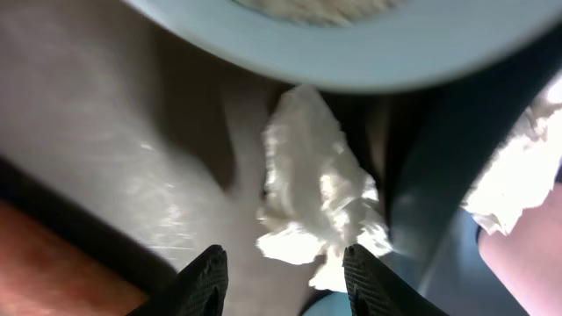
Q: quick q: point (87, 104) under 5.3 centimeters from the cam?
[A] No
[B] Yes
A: [A] No
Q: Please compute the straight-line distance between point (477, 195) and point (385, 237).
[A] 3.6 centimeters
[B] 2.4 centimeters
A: [A] 3.6 centimeters
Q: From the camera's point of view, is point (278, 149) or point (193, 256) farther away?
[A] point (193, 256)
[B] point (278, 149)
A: [A] point (193, 256)
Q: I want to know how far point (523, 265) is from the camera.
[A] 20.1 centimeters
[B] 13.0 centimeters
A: [B] 13.0 centimeters
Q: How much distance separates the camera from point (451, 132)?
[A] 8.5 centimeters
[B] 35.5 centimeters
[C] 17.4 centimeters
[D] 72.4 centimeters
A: [A] 8.5 centimeters
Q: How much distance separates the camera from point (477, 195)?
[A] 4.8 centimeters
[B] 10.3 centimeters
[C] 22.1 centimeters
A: [B] 10.3 centimeters
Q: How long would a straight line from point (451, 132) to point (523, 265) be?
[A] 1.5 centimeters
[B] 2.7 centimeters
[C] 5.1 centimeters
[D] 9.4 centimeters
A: [D] 9.4 centimeters
